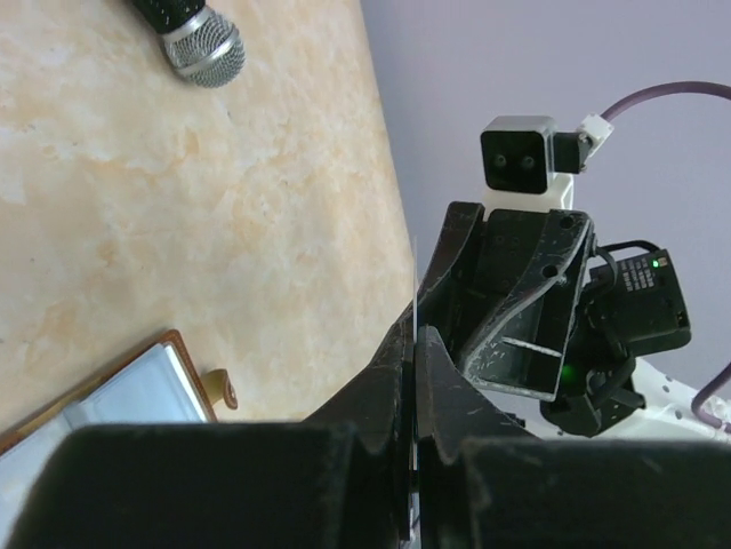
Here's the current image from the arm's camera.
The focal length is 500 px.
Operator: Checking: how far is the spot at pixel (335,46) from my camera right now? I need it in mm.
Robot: Depth: 624 millimetres.
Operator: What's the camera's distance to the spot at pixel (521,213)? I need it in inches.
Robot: The depth is 11.1 inches.
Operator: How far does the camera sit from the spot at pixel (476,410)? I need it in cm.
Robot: I'd say 8.1 centimetres.
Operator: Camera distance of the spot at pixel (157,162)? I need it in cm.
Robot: Around 33.6 centimetres.
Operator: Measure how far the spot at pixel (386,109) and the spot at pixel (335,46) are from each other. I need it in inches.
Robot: About 7.3 inches apart.
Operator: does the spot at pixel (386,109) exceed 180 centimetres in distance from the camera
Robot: No.
